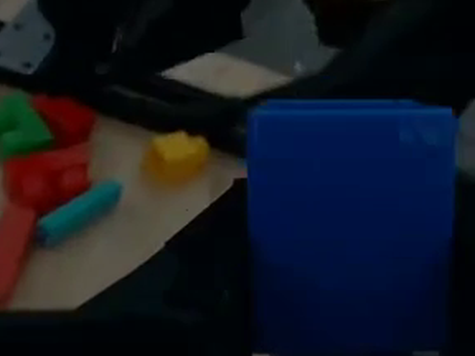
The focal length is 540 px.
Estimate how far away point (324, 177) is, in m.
0.079
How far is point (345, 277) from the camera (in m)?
0.080
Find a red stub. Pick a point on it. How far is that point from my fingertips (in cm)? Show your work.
Where the fingertips would meet: pixel (346, 210), depth ≈ 11.0 cm
Red stub: pixel (68, 117), depth ≈ 48.4 cm
Ahead = object depth - fingertip depth = 48.4 - 11.0 = 37.4 cm
Right of the fingertips ≈ -21.8 cm
Down from the fingertips ≈ -1.8 cm
Straight-line distance = sqrt(ahead^2 + right^2 + down^2) = sqrt(37.4^2 + (-21.8)^2 + (-1.8)^2) = 43.3 cm
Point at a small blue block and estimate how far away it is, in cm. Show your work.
Pixel: (65, 221)
Edges: (36, 239), (121, 188)
Span in the image = sqrt((121 - 36)^2 + (239 - 188)^2) = 99 px
Actual span ≈ 7.6 cm
Depth = focal length * actual span / span in the image = 540 * 7.6 / 99 = 41.5 cm
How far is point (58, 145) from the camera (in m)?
0.478
